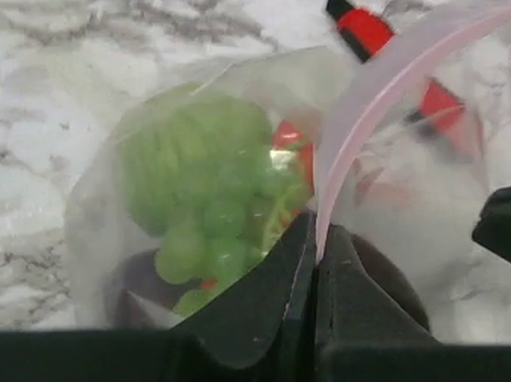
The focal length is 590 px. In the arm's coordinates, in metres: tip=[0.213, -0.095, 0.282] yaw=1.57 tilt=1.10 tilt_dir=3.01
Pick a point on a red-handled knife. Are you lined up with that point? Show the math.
Red-handled knife: pixel (366, 35)
Spot straight below the gripper: (238, 270)
Error right in the image ≈ 0.085 m
Error up in the image ≈ 0.169 m
Image right, in the arm's axes = (cos(yaw), sin(yaw)) = (cos(1.57), sin(1.57)) = (0.001, 1.000)
Image up, in the arm's axes = (-sin(yaw), cos(yaw)) = (-1.000, 0.001)
Move = error right × image right + error up × image up = 0.085 × (0.001, 1.000) + 0.169 × (-1.000, 0.001) = (-0.169, 0.085) m
New position = tip + move = (0.213, -0.095) + (-0.169, 0.085) = (0.044, -0.010) m
Length of the move = √((-0.169)² + 0.085²) = 0.189 m
Lined up (within 0.02 m)? 0.189 ≥ 0.02, so no
